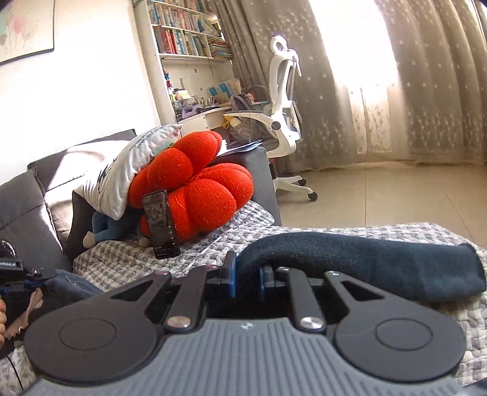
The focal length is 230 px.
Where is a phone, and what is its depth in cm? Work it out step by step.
Position in the image: (161, 224)
Edges: (152, 192), (168, 258)
Span in the image = √((168 − 152)² + (258 − 192)²) = 68 px
Physical span ≈ 16.3 cm
Depth = focal length × physical span / span in the image = 230 × 16.3 / 68 = 55.1 cm
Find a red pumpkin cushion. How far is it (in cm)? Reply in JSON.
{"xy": [200, 195], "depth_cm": 54.4}
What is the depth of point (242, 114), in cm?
121.2
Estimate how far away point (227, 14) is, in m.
1.63
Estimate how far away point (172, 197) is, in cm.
56.1
